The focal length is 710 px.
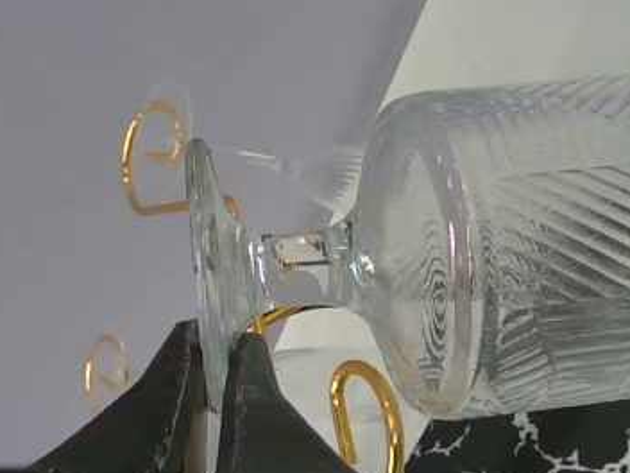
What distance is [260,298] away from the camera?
5.48 inches

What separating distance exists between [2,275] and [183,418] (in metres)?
0.540

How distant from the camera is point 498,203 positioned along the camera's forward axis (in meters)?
0.122

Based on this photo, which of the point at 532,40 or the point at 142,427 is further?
the point at 532,40

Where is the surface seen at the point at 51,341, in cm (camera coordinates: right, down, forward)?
(-24.5, 9.7, 62.8)

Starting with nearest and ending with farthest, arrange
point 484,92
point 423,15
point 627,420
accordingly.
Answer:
point 484,92
point 627,420
point 423,15

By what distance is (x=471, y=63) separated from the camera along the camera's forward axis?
1.869 feet

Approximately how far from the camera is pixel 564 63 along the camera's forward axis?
1.644ft

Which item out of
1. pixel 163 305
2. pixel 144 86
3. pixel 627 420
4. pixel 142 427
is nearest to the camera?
pixel 142 427

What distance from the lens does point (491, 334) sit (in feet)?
0.405

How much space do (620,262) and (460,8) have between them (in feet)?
1.648

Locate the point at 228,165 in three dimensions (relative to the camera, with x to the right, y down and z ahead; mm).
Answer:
(-78, -63, 626)

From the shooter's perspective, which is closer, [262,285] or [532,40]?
[262,285]

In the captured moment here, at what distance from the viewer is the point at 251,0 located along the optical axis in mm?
563

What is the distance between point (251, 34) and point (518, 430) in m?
0.361

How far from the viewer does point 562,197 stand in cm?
12.4

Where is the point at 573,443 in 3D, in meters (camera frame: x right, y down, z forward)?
(0.156, 0.126, 0.438)

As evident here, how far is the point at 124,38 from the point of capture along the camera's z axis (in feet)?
1.726

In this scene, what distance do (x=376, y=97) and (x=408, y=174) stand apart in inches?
21.59

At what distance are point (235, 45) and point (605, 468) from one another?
1.323ft

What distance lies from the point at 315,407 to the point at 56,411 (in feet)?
0.844

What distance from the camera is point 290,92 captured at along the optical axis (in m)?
0.623

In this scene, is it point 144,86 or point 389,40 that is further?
point 389,40
